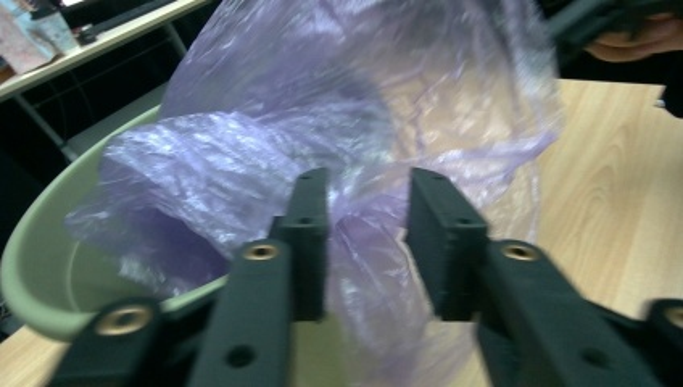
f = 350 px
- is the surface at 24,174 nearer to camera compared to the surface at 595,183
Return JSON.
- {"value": false}
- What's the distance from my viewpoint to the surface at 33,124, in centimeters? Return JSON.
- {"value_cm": 148.4}
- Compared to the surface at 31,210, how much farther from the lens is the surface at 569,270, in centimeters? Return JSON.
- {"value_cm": 9.9}
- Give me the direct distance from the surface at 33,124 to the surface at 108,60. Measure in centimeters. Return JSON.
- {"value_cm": 49.2}
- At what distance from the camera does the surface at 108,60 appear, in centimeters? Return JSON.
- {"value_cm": 176.1}
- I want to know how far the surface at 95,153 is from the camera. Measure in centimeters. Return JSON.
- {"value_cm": 24.3}
